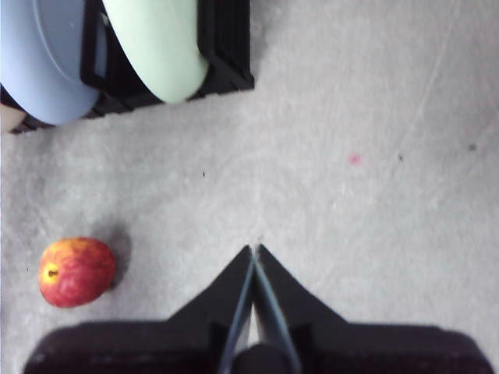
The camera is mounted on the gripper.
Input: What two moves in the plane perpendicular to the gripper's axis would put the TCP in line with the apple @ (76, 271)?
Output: To line the gripper up with the apple @ (76, 271) in its own frame, it should move 18.5 cm left and 14.2 cm down.
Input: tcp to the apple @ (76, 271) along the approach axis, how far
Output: For the fingertips to be even with the apple @ (76, 271), the arm must advance 19.3 cm.
